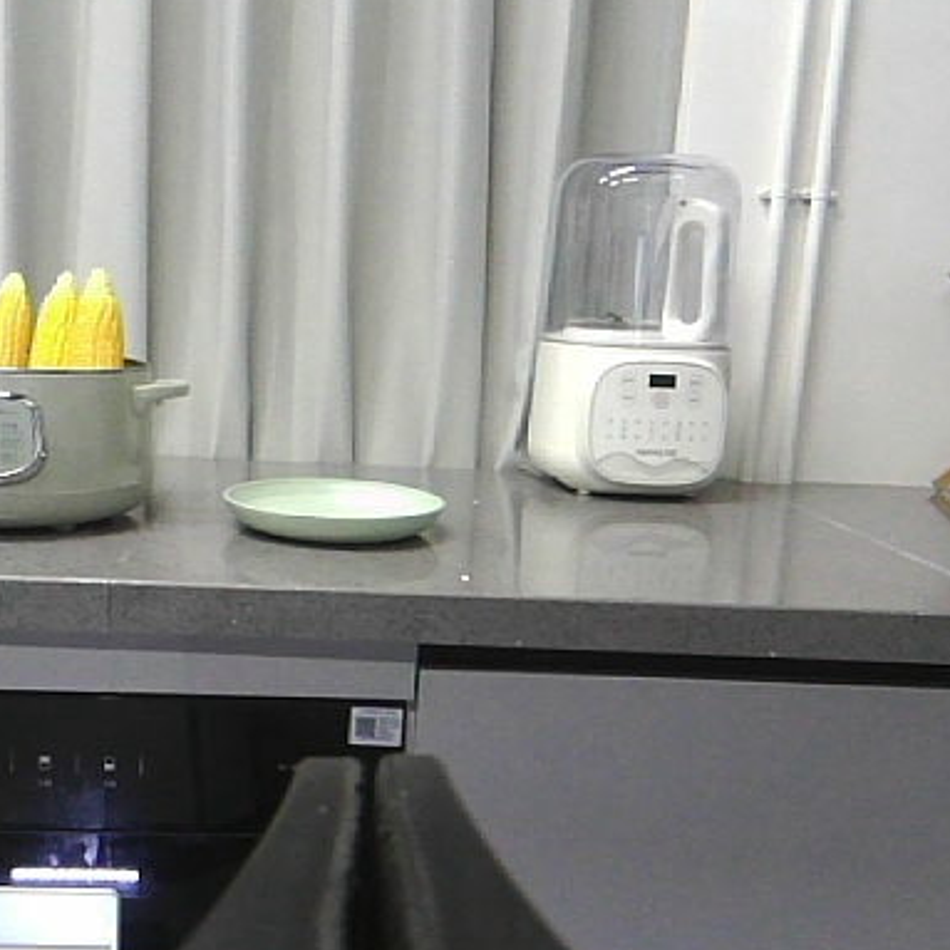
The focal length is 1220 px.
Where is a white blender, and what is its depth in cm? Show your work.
Position in the image: (631, 358)
Endpoints: (623, 491), (642, 157)
Size in pixels = √((642 - 623)² + (491 - 157)²) = 335 px
True size ≈ 35.9 cm
Depth = focal length × true size / size in pixels = 1220 × 35.9 / 335 = 130.7 cm
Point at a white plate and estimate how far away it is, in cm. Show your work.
Position in the image: (251, 499)
Endpoints: (231, 509), (442, 509)
Size in pixels = 442 - 231 = 211 px
True size ≈ 18.1 cm
Depth = focal length × true size / size in pixels = 1220 × 18.1 / 211 = 104.7 cm
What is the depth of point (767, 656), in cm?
91.2
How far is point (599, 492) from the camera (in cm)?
134.6
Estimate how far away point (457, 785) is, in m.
0.932
